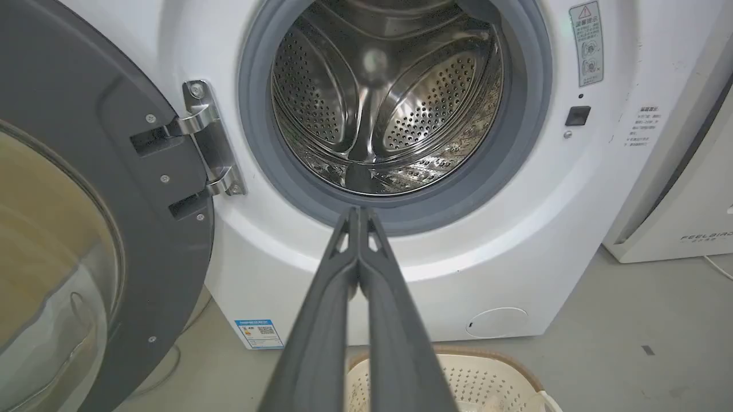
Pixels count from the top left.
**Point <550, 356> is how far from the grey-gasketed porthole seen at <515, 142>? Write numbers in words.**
Forty-eight centimetres.

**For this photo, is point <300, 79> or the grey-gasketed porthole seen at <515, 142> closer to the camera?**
The grey-gasketed porthole seen at <515, 142>.

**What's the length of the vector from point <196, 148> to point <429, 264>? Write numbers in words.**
Thirty-six centimetres.

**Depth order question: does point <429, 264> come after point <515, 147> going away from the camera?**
Yes.

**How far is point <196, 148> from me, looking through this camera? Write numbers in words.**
Thirty centimetres.

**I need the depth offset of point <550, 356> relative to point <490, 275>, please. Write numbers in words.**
Eleven centimetres.

